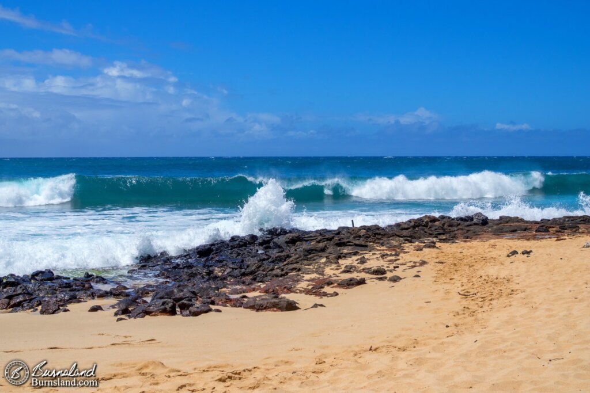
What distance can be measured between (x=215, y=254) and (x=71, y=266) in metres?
3.05

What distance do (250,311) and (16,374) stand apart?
303 centimetres

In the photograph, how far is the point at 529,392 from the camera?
12.1 feet

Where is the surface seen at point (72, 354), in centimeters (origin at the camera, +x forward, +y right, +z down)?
(513, -233, 166)

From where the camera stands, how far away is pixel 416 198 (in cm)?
2738

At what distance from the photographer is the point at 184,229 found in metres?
14.5

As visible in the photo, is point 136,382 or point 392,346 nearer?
point 136,382

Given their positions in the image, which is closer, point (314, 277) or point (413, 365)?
point (413, 365)

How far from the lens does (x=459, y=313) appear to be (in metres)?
6.06

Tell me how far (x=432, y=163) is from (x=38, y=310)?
55.4 metres

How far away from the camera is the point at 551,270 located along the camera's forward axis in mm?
7816

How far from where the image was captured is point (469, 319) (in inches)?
228

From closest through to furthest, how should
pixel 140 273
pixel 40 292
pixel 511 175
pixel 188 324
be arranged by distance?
pixel 188 324
pixel 40 292
pixel 140 273
pixel 511 175

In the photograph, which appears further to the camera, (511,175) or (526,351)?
(511,175)

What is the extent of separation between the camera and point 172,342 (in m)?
5.54

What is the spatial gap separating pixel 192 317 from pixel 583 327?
4.60 meters

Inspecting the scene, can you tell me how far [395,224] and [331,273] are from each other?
208 inches

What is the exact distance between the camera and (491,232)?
12961mm

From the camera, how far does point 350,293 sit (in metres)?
7.64

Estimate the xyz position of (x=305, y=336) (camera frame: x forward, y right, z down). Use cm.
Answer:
(562, 12, 160)

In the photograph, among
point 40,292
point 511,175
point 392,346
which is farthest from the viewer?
point 511,175

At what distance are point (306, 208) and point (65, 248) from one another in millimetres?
12147

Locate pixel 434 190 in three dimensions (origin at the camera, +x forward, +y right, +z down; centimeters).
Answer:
(2850, 812, -37)
